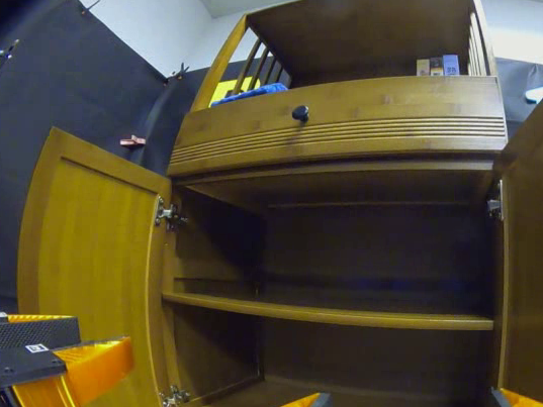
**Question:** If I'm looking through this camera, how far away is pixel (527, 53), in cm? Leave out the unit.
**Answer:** 84.0

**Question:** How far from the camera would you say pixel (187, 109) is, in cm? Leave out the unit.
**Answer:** 120.4

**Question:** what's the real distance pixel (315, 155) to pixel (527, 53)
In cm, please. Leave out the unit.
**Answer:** 112.0

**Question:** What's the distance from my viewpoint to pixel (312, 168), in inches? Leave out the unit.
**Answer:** 17.6

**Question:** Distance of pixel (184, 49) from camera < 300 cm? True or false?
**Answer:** true

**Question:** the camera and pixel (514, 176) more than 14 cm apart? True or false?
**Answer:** true

